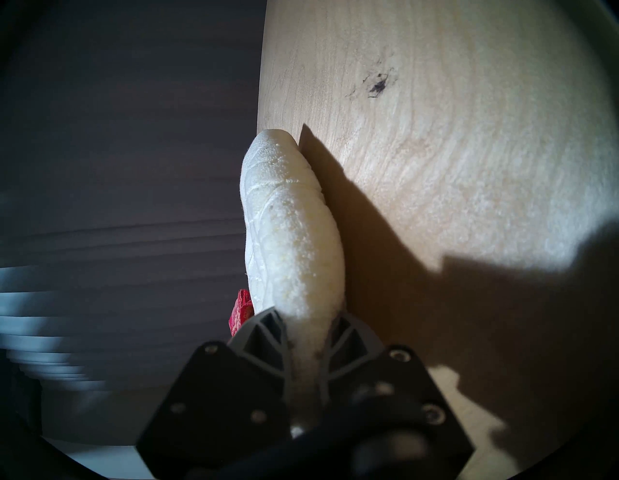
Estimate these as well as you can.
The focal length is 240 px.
Input: Work out whether the surface at (256, 365) or the surface at (159, 331) is the more distant one.
Output: surface at (159, 331)
Input: Please compare the surface at (303, 191) and the surface at (470, 236) and say which is nearer to the camera.
Output: surface at (470, 236)
Input: Where along the depth axis is the surface at (207, 119), counting from the camera, in mm?
Output: 775
Input: Need the closer of the surface at (303, 241) and the surface at (261, 117) to the camera.
Output: surface at (303, 241)
